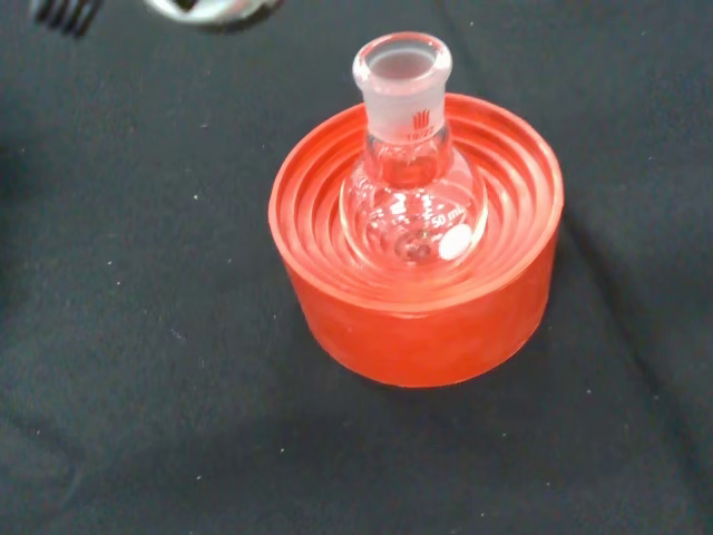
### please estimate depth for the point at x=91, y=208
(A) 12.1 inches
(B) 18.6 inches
A

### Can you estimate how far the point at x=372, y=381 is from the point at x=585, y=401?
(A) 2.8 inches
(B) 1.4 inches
A

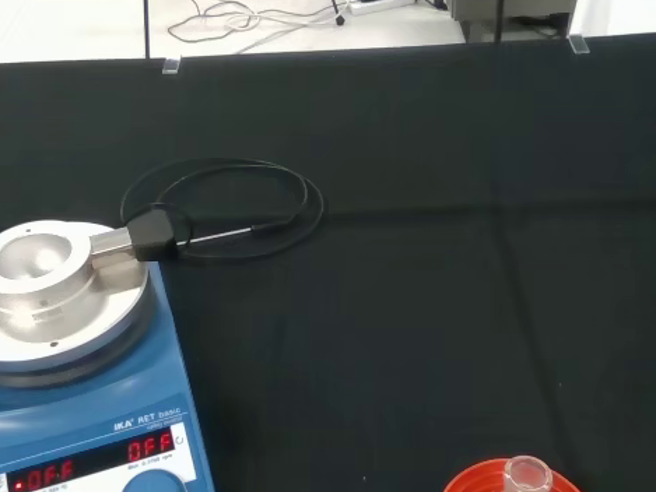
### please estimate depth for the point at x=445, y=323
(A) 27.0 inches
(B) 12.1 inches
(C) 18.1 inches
A

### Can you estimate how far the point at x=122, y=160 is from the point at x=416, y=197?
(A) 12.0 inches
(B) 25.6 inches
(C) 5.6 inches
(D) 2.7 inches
A

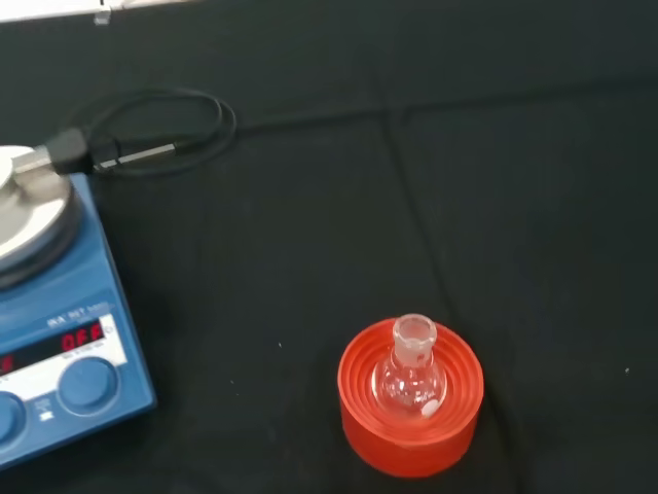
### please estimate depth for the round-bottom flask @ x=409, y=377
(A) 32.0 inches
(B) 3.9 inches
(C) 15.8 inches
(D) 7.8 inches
C

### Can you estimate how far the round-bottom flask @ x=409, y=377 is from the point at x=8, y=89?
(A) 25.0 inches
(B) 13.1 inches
A

